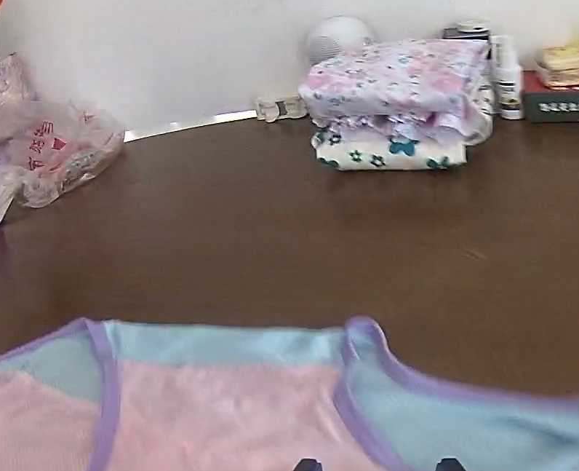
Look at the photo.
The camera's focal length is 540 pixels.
> Can you measure pixel (328, 443) to the dark wooden table at (452, 254)? Tell me briefly.
Straight-line distance, pixel (328, 443) to the dark wooden table at (452, 254): 0.177 meters.
> Would you say pixel (305, 349) sits under 0.2 meters away from the camera?
No
> Determine the distance from the pink-and-blue garment at (249, 429) to pixel (515, 81). Tell me briefly.
The distance of the pink-and-blue garment at (249, 429) from pixel (515, 81) is about 0.462 meters.
> Relative to the camera, is pixel (148, 318) nearer than the pink-and-blue garment at (249, 429)?
No
